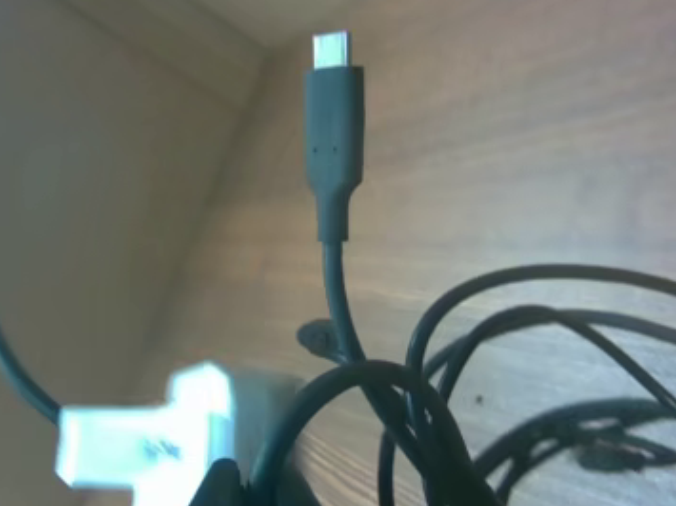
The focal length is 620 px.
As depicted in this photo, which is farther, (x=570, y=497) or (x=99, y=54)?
(x=99, y=54)

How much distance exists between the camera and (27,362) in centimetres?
78.6

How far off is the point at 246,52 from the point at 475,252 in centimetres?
62.2

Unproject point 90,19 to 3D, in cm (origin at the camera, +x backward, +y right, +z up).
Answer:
(-82.9, -34.6, 32.7)

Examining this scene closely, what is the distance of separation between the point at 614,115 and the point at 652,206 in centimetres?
7.6

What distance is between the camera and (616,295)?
35.8 centimetres

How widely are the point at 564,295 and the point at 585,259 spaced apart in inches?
0.96

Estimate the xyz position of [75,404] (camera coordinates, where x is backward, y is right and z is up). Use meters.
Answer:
(-0.818, -0.367, -0.212)

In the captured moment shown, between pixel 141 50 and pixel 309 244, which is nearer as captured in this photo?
pixel 309 244

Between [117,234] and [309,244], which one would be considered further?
[117,234]

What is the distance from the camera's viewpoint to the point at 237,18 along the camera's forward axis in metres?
0.90

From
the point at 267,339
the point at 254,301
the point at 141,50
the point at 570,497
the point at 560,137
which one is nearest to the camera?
the point at 570,497

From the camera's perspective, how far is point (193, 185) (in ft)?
2.97

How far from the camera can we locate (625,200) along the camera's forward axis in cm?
37.8

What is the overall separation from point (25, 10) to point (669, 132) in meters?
0.78

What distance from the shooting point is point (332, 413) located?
0.49 metres

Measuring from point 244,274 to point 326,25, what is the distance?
36.0cm

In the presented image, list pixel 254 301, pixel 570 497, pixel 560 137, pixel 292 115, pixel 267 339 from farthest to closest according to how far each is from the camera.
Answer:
pixel 292 115, pixel 254 301, pixel 267 339, pixel 560 137, pixel 570 497

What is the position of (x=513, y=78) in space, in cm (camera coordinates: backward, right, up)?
(-49.8, 13.2, 13.4)

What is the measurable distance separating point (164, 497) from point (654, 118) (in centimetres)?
35.8

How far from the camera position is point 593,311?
0.36 m

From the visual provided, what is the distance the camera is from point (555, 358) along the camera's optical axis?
0.37 metres

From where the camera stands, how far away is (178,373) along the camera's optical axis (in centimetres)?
74.8
